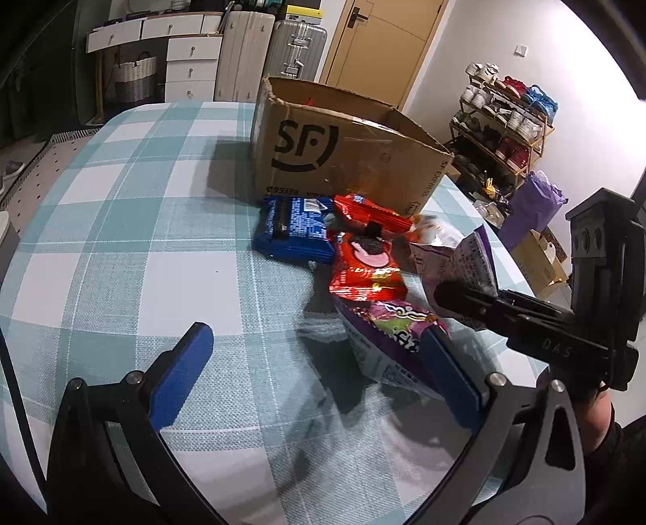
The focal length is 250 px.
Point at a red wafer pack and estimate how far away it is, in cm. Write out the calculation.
Pixel: (359, 210)
Edges: (334, 201), (403, 233)
Span in pixels = sqrt((403 - 334)**2 + (233 - 201)**2) = 76 px
Real span ~ 6.5 cm
Distance = focal length * real span / span in pixels = 250 * 6.5 / 76 = 21.4 cm
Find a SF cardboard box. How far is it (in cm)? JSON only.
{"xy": [319, 139], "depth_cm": 19.6}
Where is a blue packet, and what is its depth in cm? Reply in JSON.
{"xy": [294, 232], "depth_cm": 19.2}
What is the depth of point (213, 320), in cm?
15.7
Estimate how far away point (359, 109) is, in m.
0.32
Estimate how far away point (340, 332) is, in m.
0.18
